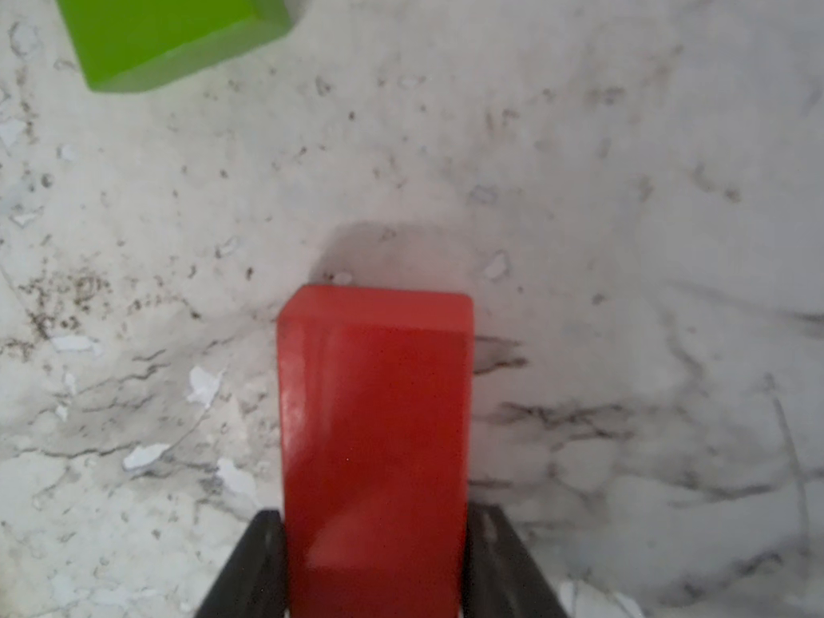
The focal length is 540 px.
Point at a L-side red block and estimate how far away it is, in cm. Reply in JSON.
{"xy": [373, 349], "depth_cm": 7.5}
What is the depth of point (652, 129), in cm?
7.8
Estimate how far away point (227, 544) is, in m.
0.112
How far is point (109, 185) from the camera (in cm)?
9.9
